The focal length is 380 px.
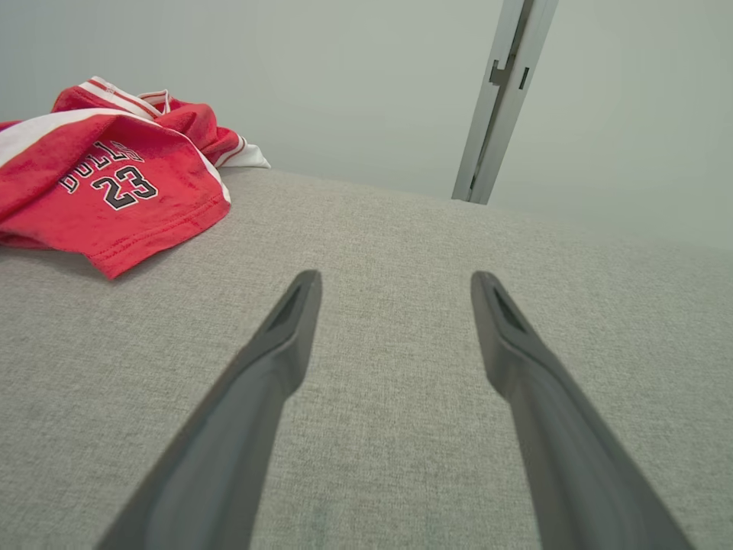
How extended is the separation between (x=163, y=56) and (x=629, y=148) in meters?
0.853

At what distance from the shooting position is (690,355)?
25.5 cm

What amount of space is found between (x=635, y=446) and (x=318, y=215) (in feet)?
0.952

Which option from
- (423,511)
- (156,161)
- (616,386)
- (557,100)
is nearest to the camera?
(423,511)

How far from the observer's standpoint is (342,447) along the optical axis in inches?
7.28

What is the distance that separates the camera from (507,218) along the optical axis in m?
0.419

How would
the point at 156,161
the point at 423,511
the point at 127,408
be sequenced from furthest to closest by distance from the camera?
the point at 156,161, the point at 127,408, the point at 423,511

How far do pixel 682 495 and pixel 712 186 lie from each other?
0.788 m

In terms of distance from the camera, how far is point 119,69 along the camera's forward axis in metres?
0.641

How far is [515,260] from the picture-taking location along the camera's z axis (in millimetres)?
328

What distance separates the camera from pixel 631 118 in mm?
626

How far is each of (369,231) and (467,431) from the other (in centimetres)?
19.4

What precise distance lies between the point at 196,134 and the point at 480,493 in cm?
37.1

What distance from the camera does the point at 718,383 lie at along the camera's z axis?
237 mm

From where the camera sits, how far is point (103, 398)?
0.627ft

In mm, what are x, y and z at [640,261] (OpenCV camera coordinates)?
(285, -14, 365)

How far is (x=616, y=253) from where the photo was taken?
0.372 meters

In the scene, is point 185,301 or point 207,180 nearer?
point 185,301

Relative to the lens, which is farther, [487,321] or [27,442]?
[27,442]

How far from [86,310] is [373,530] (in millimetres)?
208

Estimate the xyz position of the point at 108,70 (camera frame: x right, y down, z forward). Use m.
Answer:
(-0.452, -0.359, 0.643)

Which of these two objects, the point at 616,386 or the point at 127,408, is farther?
the point at 616,386

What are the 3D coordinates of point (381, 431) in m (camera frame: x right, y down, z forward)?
(0.008, 0.080, 0.192)
